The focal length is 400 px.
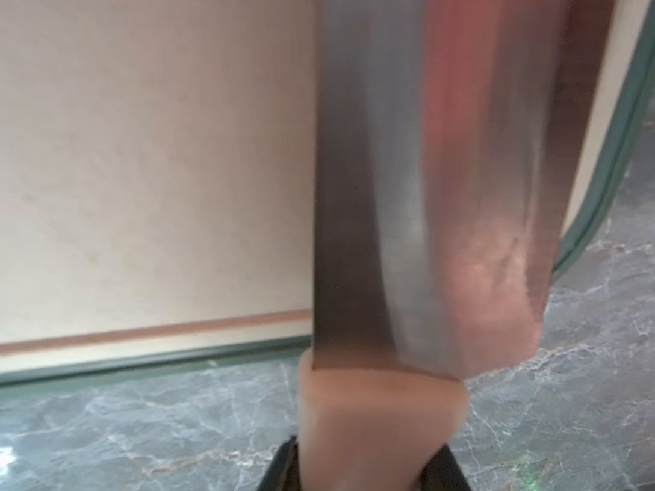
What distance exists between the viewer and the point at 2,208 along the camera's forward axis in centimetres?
7.4

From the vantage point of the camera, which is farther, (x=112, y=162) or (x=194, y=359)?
(x=194, y=359)

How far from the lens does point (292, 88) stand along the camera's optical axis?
0.069 metres

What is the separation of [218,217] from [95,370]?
44mm

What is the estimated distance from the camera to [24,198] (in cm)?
7.3

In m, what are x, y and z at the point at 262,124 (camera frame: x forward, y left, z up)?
(0.072, 0.011, 0.020)

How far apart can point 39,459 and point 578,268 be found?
15.9 cm

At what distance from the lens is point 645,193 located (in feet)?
0.330

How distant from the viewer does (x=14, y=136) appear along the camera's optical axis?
2.67 inches

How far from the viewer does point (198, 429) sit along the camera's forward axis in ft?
0.406

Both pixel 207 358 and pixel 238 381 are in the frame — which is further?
pixel 238 381

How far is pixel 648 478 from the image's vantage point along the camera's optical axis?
190mm

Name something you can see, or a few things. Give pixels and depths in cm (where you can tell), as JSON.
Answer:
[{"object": "cutting board", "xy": [39, 122], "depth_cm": 6.7}, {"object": "knife", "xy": [433, 122]}]

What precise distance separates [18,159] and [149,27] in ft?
0.099

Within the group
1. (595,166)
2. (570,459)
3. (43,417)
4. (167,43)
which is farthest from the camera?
(570,459)

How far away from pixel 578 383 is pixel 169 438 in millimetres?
138

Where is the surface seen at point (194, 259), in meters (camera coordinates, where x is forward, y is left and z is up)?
(0.084, 0.026, -0.003)

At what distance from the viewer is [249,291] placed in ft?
0.297
